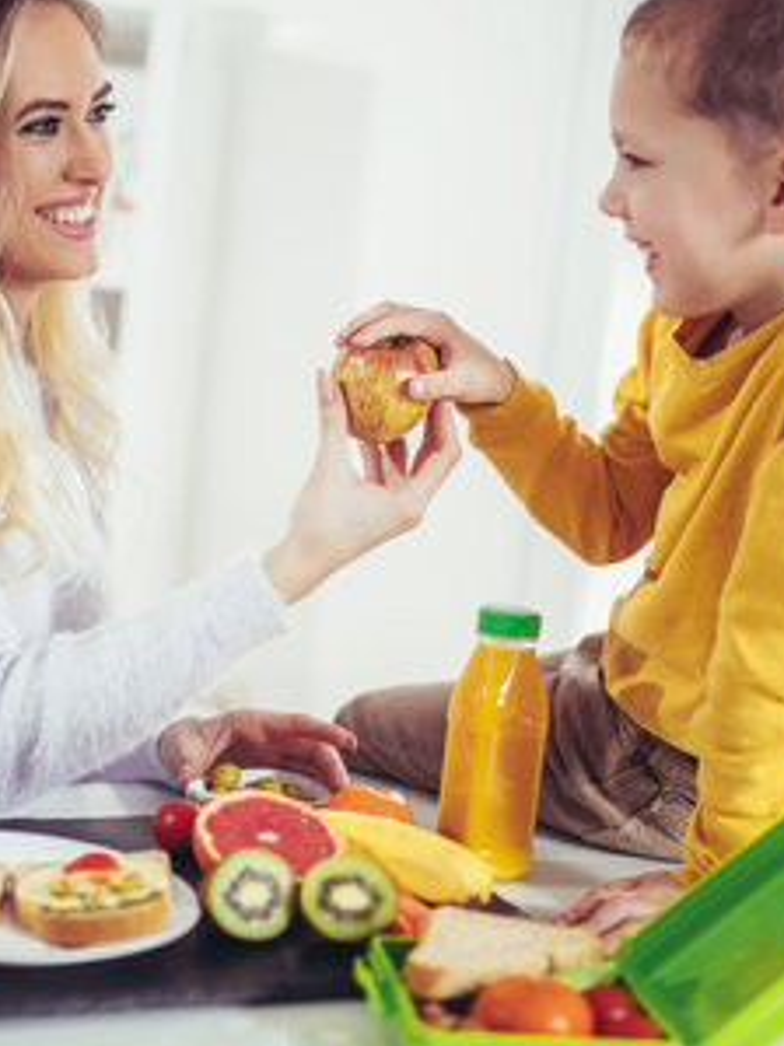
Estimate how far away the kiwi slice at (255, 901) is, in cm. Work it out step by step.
Opposite edges: (202, 895), (295, 895)
Actual span ≈ 4.7 cm
Span in pixels = 295 - 202 = 93 px
Focal length ≈ 1590 px
Depth = focal length * actual span / span in pixels = 1590 * 4.7 / 93 = 80.4 cm
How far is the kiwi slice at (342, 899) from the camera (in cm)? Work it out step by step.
Opposite edges: (297, 898), (398, 898)
Actual span ≈ 5.2 cm
Span in pixels = 398 - 297 = 101 px
Depth = focal length * actual span / span in pixels = 1590 * 5.2 / 101 = 81.9 cm
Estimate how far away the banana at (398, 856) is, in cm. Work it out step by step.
Opposite edges: (320, 811), (491, 896)
Actual span ≈ 10.8 cm
Span in pixels = sqrt((491 - 320)^2 + (896 - 811)^2) = 191 px
Depth = focal length * actual span / span in pixels = 1590 * 10.8 / 191 = 89.9 cm
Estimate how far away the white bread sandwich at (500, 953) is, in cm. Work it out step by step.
Opposite edges: (403, 980), (601, 940)
Actual span ≈ 9.3 cm
Span in pixels = sqrt((601 - 403)^2 + (980 - 940)^2) = 202 px
Depth = focal length * actual span / span in pixels = 1590 * 9.3 / 202 = 73.2 cm
